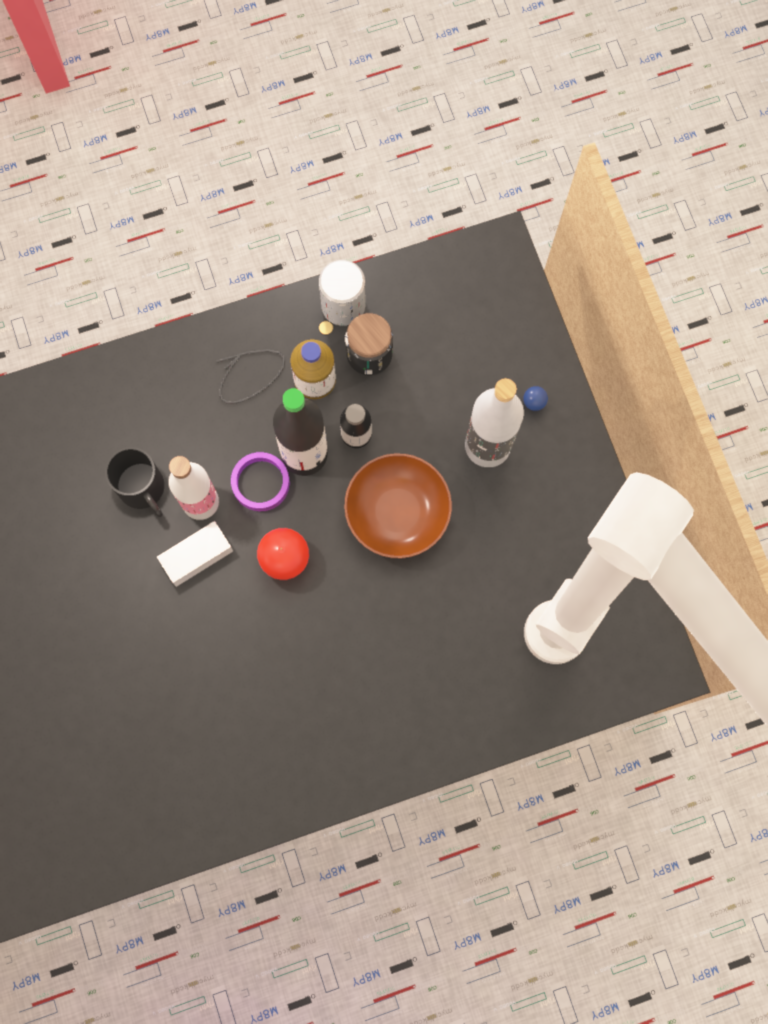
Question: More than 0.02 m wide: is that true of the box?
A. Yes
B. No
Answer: A

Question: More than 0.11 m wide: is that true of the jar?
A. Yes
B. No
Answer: B

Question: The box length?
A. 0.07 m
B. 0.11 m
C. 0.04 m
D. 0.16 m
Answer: B

